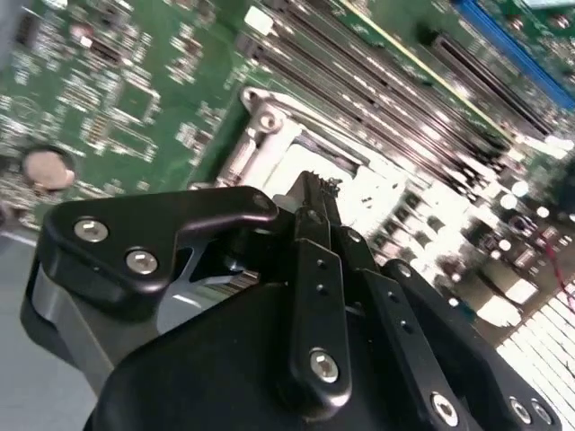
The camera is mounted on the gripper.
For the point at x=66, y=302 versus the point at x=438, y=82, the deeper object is the point at x=438, y=82.
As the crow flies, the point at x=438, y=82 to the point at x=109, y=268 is 17.1 cm.
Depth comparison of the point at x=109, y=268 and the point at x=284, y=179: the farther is the point at x=284, y=179.
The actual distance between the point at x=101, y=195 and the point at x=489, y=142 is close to 20.9 cm.
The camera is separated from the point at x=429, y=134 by 18.8 cm.
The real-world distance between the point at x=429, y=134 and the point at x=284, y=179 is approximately 8.1 cm.
